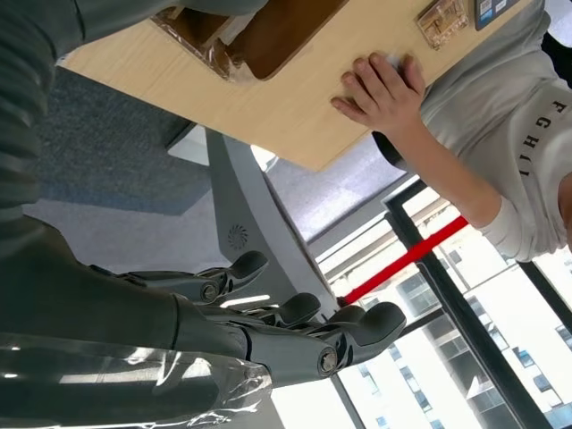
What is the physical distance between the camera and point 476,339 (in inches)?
118.41

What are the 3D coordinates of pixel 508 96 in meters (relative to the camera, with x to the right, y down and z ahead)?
(0.539, -0.287, 0.910)

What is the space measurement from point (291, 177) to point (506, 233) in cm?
163.7

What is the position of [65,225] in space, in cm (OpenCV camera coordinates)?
(-97.7, 4.9, 173.1)

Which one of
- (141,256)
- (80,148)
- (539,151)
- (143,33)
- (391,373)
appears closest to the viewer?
(143,33)

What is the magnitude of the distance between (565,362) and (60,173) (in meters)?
3.453

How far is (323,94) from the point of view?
526mm

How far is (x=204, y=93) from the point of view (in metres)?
0.425

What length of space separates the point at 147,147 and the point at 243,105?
118.7 cm

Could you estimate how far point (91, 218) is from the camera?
177.3 centimetres

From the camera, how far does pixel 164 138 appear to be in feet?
5.086

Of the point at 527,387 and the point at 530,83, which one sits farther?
the point at 527,387

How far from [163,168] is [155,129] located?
0.253 meters

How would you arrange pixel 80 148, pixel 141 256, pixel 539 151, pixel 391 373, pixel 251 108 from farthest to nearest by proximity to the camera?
pixel 391 373 → pixel 141 256 → pixel 80 148 → pixel 539 151 → pixel 251 108

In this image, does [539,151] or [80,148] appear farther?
[80,148]

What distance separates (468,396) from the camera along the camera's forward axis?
122.82 inches

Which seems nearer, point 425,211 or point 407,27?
point 407,27

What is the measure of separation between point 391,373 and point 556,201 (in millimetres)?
3085

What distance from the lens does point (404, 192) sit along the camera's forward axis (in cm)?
350.4

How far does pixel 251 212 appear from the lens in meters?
1.390

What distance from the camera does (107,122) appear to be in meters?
1.364

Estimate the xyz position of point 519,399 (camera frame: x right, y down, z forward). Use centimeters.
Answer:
(174.4, 137.6, 277.1)

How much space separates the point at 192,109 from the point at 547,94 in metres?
0.867
